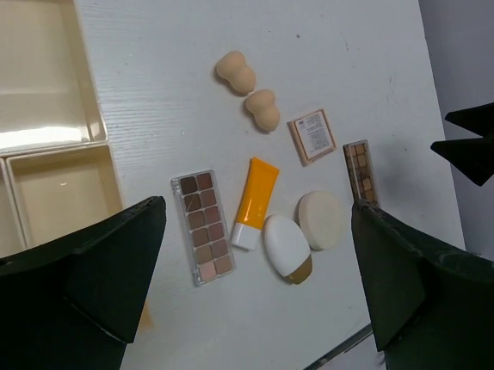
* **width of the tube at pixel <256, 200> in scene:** 3.7 centimetres
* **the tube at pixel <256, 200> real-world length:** 11.7 centimetres
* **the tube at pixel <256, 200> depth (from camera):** 43.3 centimetres
